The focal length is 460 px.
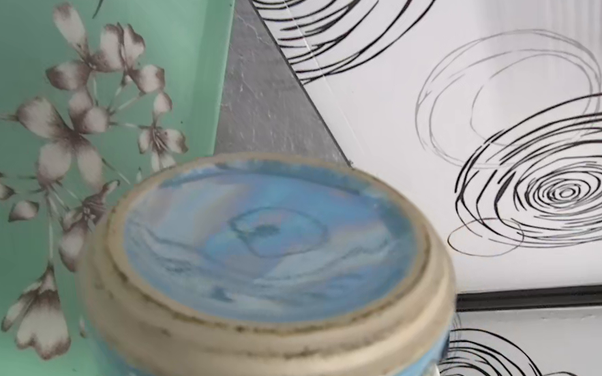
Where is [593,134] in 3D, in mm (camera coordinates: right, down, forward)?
(348, -54, 587)

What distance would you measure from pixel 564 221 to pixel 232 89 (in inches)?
23.29

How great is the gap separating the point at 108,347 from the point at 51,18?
0.201 m

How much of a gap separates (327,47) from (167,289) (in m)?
0.464

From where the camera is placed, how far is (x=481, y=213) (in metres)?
0.729

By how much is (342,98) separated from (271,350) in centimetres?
51.3

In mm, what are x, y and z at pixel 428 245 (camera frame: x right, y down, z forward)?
(27, 12, 100)

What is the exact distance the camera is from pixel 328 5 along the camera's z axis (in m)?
0.481

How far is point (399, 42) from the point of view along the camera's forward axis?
0.510 metres

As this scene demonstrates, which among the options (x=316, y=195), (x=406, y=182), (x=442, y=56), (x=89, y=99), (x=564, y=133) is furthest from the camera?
(x=406, y=182)

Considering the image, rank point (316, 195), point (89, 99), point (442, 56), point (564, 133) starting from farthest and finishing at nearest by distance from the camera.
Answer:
1. point (564, 133)
2. point (442, 56)
3. point (89, 99)
4. point (316, 195)

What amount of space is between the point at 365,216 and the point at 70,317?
0.526 ft

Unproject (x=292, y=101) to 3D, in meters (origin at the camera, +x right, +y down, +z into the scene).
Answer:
(-0.010, -0.073, 0.462)

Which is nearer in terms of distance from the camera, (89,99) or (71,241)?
(71,241)

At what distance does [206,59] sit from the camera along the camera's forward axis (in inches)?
13.22

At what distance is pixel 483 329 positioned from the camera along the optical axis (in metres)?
0.934

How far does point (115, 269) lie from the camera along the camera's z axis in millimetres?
86

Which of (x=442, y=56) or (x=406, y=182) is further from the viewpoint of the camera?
(x=406, y=182)

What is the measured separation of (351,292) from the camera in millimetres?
85

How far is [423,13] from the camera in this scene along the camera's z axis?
0.484 m

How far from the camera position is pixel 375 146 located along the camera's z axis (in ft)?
2.067

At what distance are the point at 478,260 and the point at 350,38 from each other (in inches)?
20.00

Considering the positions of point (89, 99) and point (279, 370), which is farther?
point (89, 99)
